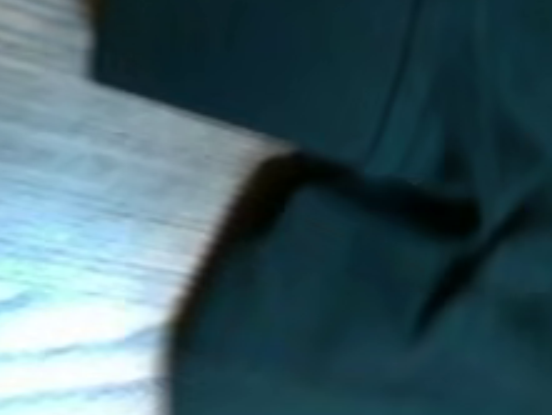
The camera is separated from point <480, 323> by 224 mm.
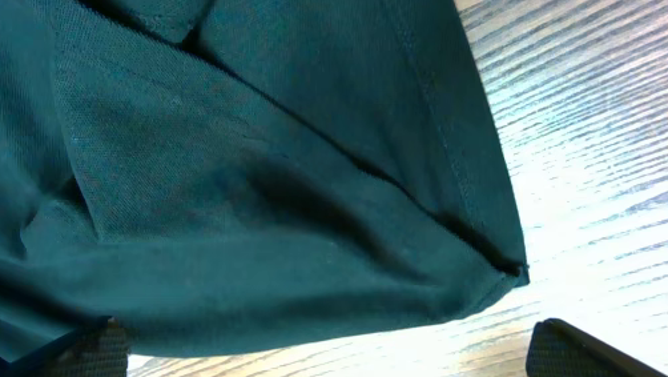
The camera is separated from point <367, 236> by 192 mm.
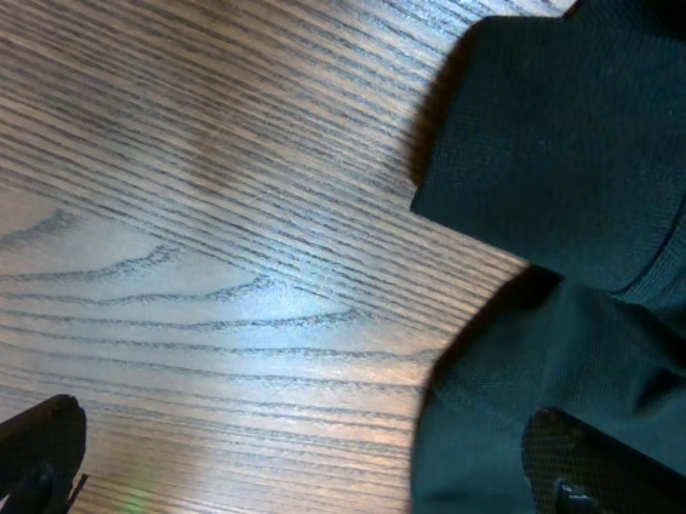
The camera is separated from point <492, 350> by 159 mm.
